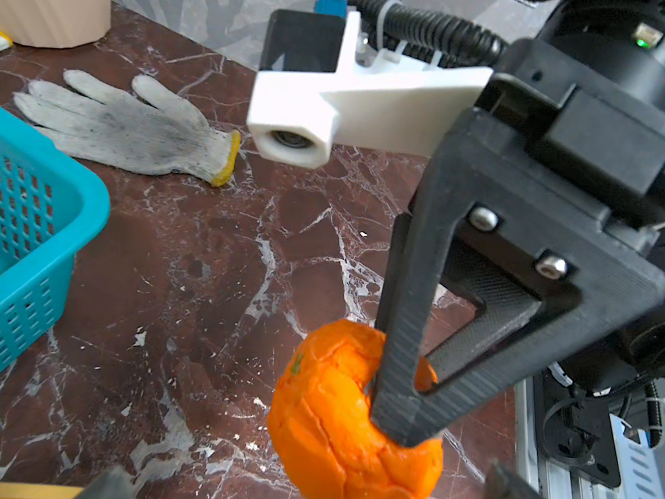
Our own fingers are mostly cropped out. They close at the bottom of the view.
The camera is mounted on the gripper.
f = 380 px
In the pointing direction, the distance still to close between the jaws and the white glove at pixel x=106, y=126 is 35.2 centimetres.
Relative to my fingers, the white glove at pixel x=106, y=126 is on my left.
